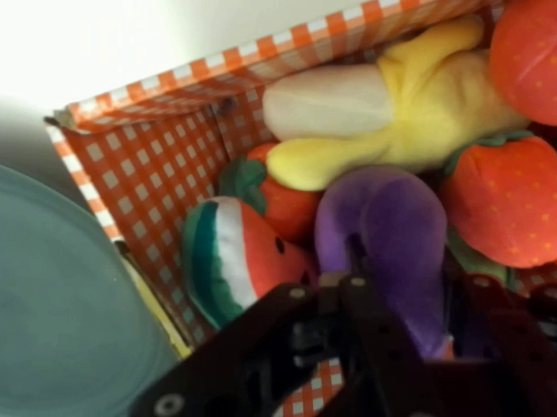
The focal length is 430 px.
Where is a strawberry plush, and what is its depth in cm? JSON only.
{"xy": [512, 202], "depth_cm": 18.0}
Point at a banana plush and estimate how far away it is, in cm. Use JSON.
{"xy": [434, 110], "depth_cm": 18.6}
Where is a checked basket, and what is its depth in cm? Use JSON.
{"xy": [196, 72], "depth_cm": 13.1}
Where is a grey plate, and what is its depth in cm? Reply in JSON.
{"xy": [40, 289], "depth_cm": 27.9}
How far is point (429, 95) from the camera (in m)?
0.184
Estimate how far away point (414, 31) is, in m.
0.188
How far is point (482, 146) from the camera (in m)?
0.189
